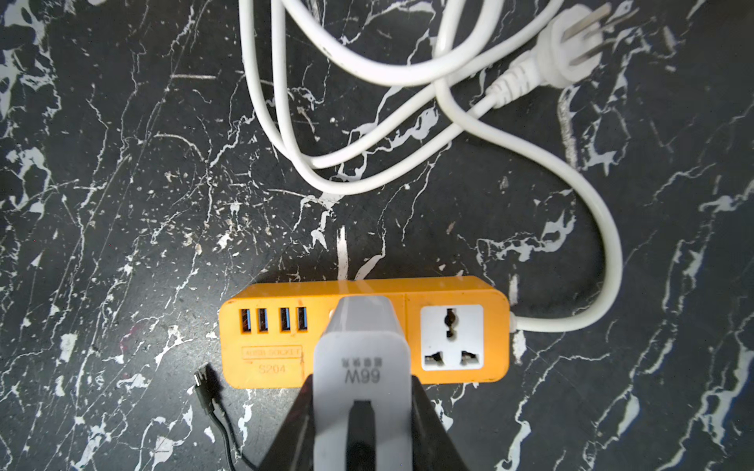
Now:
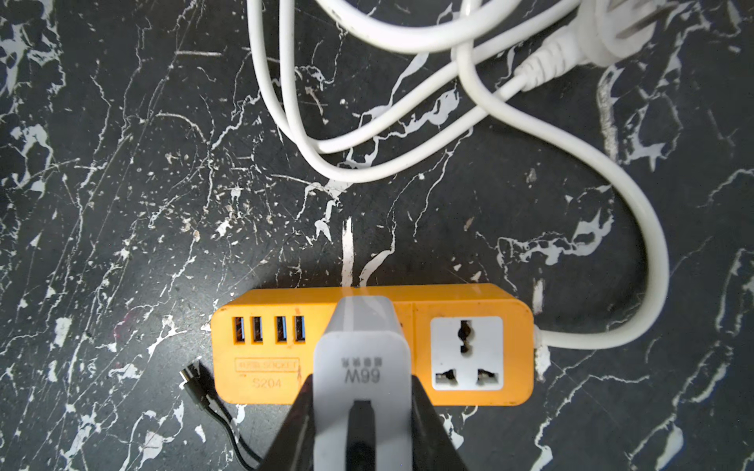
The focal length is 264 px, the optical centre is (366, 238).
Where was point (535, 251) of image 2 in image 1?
[509, 250]
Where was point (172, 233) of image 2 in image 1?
[175, 248]
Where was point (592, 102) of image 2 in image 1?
[554, 117]
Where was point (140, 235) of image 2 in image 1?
[142, 251]
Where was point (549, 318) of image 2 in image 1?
[523, 307]
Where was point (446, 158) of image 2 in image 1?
[428, 169]
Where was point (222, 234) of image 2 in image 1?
[223, 247]
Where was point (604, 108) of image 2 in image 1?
[564, 121]
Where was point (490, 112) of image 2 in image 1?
[465, 128]
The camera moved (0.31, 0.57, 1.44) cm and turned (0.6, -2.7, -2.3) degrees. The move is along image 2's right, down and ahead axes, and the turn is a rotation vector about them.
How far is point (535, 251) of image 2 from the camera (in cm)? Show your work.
Match in image 1: (509, 250)
Lens distortion: small
With the camera's turn undone = (509, 250) rotated by (-0.6, 2.7, 2.3) degrees = (525, 259)
Disparity in x = 525 - 535 = -10 px
Pixels from centre = 525 - 366 = 159 px
Depth = (focal length * move right - pixels from centre * move ahead) / disparity = (264 * 0.31 - 159 * 1.44) / (-10) = (81.84 - 228.96) / (-10) = -147.12 / (-10) = 14.7 cm
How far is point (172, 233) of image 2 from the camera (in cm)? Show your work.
Match in image 1: (175, 248)
Lens distortion: small
With the camera's turn undone = (175, 248) rotated by (-0.6, 2.7, 2.3) degrees = (193, 243)
Disparity in x = 193 - 172 = 21 px
Pixels from centre = 193 - 366 = -173 px
Depth = (focal length * move right - pixels from centre * move ahead) / disparity = (264 * 0.31 - (-173) * 1.44) / 21 = (81.84 - (-249.12)) / 21 = 330.96 / 21 = 15.8 cm
